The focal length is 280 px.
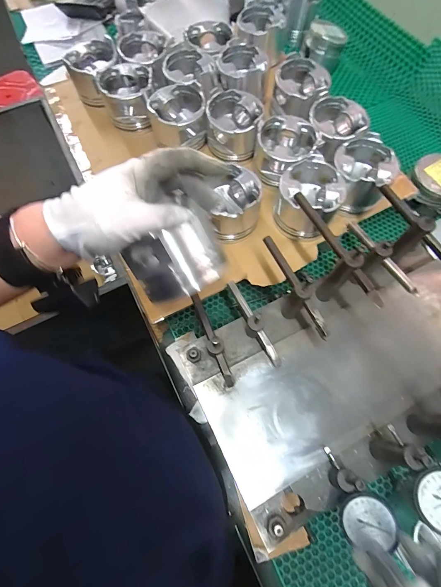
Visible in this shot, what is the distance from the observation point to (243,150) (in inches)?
20.69

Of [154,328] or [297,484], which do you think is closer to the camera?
[297,484]

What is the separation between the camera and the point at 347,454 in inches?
13.58

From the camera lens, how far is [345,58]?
2.679ft

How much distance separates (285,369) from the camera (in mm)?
381

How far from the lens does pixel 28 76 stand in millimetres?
1277

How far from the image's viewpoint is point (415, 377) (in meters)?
0.38

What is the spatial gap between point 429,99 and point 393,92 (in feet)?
0.31

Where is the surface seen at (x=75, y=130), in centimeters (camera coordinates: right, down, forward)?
(-30.3, -34.0, 59.3)

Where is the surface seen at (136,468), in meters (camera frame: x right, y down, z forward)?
(-0.066, 0.139, 0.227)

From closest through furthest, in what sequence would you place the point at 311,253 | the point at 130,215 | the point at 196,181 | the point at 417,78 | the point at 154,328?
the point at 130,215 < the point at 196,181 < the point at 311,253 < the point at 154,328 < the point at 417,78

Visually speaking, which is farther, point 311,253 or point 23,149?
point 23,149

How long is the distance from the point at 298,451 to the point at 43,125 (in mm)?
1222

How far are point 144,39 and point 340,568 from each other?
993 mm

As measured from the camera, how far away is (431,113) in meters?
0.75

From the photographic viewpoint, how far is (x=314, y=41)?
0.75 m

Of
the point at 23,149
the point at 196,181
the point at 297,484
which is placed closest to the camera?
the point at 196,181

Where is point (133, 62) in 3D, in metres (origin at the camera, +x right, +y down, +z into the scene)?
(-0.166, -0.440, 0.541)

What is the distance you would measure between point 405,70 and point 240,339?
0.89 metres

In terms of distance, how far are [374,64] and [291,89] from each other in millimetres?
478

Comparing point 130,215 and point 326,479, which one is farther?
point 326,479

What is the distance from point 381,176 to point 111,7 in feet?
2.99

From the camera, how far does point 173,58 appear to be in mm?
556
